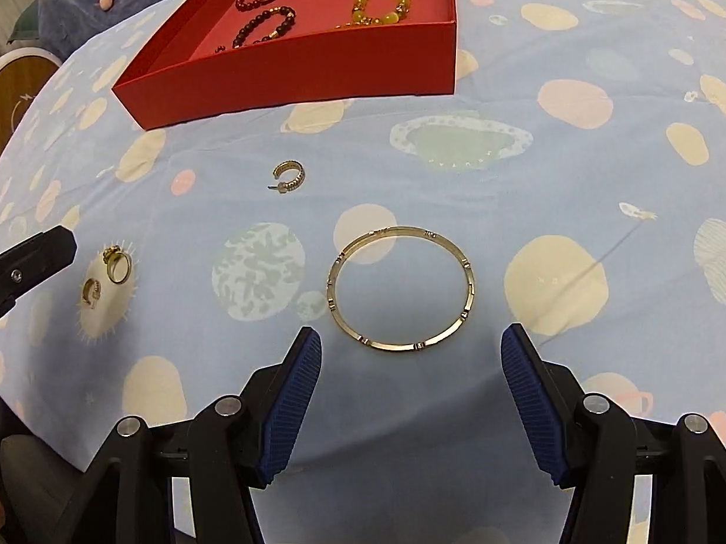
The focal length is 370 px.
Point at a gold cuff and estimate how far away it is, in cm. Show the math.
Pixel: (391, 232)
Edge pixels: (327, 289), (474, 289)
Size in the image = 474 - 327 = 147 px
True size ~ 6.2 cm
Distance = focal length * true size / size in the image = 370 * 6.2 / 147 = 15.6 cm
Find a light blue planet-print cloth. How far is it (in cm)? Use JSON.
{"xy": [651, 192], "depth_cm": 15.8}
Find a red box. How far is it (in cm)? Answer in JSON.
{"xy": [175, 80], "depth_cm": 17.8}
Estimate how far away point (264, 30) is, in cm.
25.8
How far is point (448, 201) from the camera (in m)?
0.166
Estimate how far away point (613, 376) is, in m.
0.123
